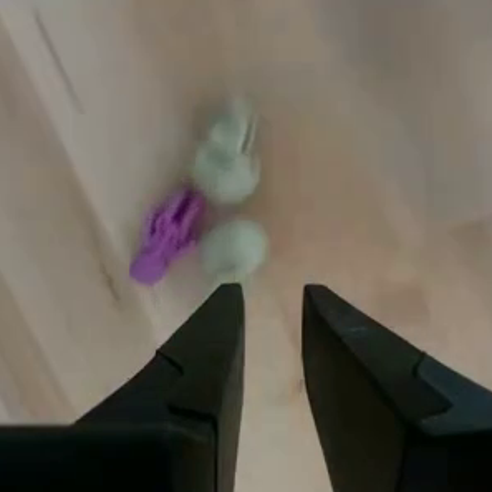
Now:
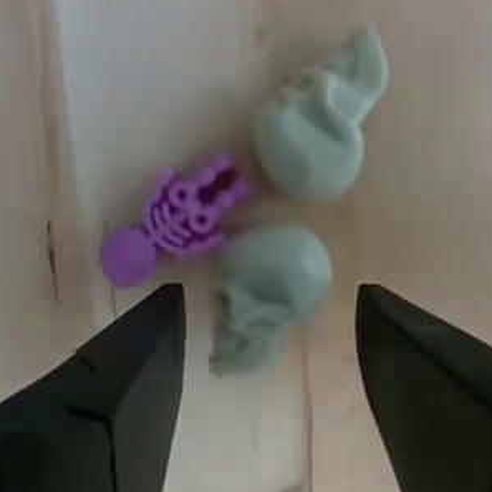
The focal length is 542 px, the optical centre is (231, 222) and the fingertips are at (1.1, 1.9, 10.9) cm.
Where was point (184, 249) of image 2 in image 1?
[176, 253]
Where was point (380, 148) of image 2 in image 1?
[271, 160]
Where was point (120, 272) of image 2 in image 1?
[146, 277]
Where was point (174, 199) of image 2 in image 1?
[160, 226]
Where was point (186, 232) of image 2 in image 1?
[174, 244]
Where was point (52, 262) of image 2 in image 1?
[110, 286]
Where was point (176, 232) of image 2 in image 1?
[168, 246]
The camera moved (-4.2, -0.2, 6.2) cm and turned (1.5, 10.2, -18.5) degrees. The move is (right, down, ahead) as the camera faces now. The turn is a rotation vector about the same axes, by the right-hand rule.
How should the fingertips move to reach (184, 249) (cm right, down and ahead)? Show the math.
Same point in image 1: (176, 253)
Lens distortion: small
Without the rotation = (176, 253) rotated by (-1.5, -10.2, 18.5) degrees = (67, 233)
Shift in x = 67 − 184 = -117 px
Pixels from centre = 67 − 231 = -164 px
Depth = (focal length × move right − pixels from centre × move ahead) / shift = (542 × (-4.2) − (-164) × 6.2) / (-117) = (-2276.4 − (-1016.8)) / (-117) = -1259.6 / (-117) = 10.8 cm
Right of the camera = (x − centre x) × depth / focal length = (184 − 231) × 10.8 / 542 = -0.9 cm
Down from the camera = (y − centre y) × depth / focal length = (249 − 222) × 10.8 / 542 = 0.5 cm
From the fingertips = (right, down, depth) − fingertips = (-0.9, 0.5, 10.8) − (1.1, 1.9, 10.9) = (-2.0, -1.4, -0.1) cm
Between the fingers? maybe
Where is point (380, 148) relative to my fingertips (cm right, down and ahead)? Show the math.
Same point in image 1: (271, 160)
Lens distortion: small
Without the rotation = (271, 160) rotated by (-1.5, -10.2, 18.5) degrees = (191, 175)
Shift in x = 191 − 380 = -189 px
Pixels from centre = 191 − 231 = -40 px
Depth = (focal length × move right − pixels from centre × move ahead) / shift = (542 × (-4.2) − (-40) × 6.2) / (-189) = (-2276.4 − (-248)) / (-189) = -2028.4 / (-189) = 10.7 cm
Right of the camera = (x − centre x) × depth / focal length = (380 − 231) × 10.7 / 542 = 2.9 cm
Down from the camera = (y − centre y) × depth / focal length = (148 − 222) × 10.7 / 542 = -1.5 cm
From the fingertips = (right, down, depth) − fingertips = (2.9, -1.5, 10.7) − (1.1, 1.9, 10.9) = (1.8, -3.4, -0.2) cm
Between the fingers? no
